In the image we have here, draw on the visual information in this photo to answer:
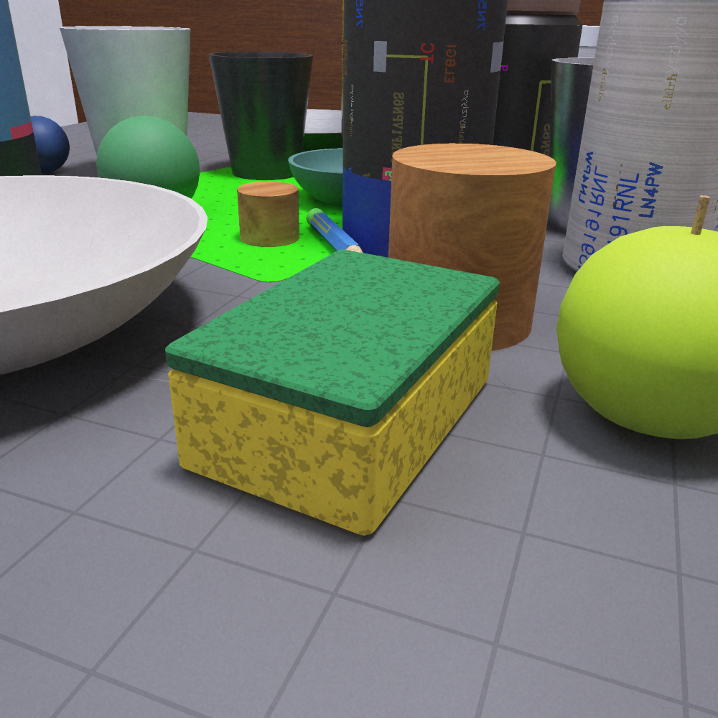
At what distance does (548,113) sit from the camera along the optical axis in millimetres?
416

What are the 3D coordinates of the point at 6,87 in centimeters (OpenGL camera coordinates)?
(-20.4, 15.7, -39.2)

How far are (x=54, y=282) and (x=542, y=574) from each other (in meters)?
0.24

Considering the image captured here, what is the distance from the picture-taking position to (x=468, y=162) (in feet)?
0.79

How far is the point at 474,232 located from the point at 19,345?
14.7 centimetres

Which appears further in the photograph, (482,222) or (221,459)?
(482,222)

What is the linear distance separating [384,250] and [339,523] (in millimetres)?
200

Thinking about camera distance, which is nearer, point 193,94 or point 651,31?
point 651,31

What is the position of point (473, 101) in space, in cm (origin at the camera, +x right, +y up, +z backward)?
(5.2, 11.7, -30.9)

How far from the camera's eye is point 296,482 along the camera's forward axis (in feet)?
0.54

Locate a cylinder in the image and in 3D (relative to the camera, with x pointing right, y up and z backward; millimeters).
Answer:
(476, 220), at (40, 47, -229)

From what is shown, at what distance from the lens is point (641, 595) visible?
0.485 feet

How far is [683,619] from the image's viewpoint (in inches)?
5.61

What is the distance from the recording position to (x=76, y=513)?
0.552 ft

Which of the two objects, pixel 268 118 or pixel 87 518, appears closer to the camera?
pixel 87 518

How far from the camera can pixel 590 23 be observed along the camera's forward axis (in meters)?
3.21

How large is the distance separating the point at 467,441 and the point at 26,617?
0.395 ft

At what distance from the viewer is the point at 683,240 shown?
182mm
